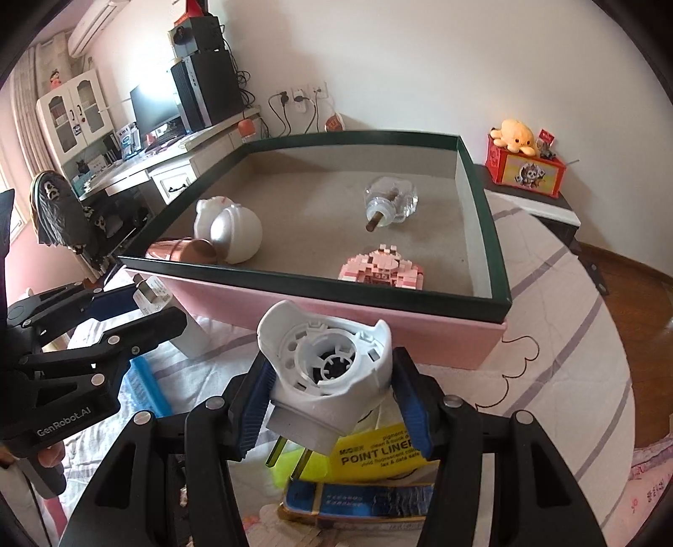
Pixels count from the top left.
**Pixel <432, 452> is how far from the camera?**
Approx. 2.4 inches

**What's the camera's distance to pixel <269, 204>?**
Approx. 11.0 inches

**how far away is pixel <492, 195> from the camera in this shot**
Approx. 9.4 inches

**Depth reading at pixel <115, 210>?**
Approx. 50.6 inches

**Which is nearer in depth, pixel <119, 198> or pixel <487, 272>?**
Pixel <487, 272>

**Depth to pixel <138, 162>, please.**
Approx. 36.5 inches

